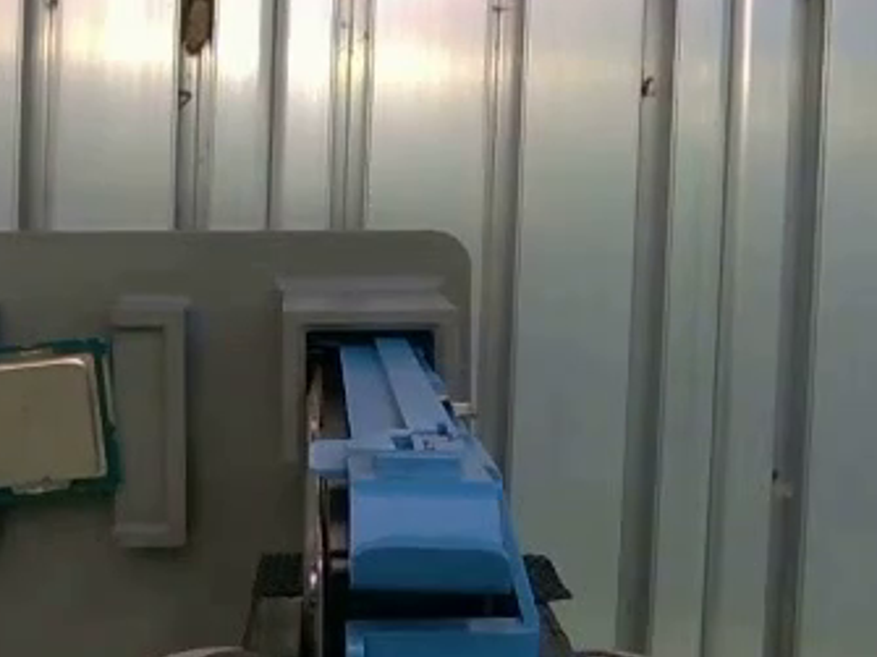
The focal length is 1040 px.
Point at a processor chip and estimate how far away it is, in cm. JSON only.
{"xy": [30, 401], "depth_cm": 24.7}
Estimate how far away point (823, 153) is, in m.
0.274
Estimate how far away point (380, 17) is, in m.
0.269
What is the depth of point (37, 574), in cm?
26.0
